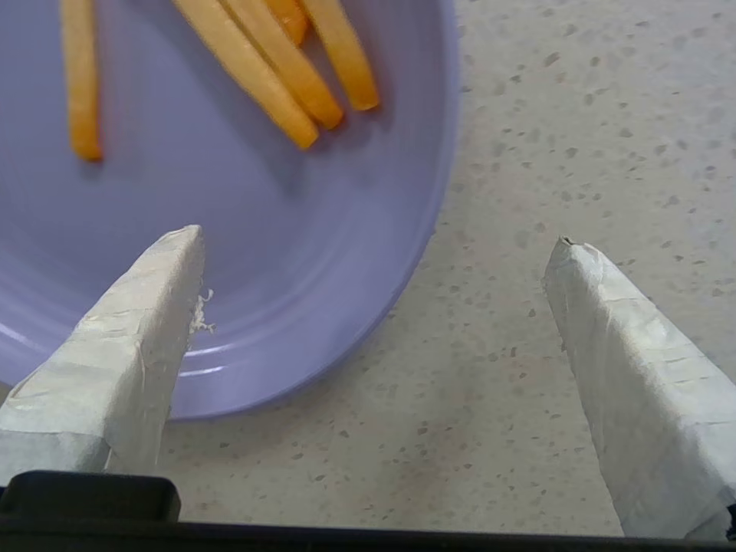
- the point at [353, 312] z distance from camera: 0.147 m
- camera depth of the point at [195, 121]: 0.147 m
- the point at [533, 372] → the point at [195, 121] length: 0.141 m
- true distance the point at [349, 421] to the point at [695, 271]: 0.128 m
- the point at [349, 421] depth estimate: 0.196 m
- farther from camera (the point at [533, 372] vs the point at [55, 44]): The point at [533, 372]
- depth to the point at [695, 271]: 0.158 m
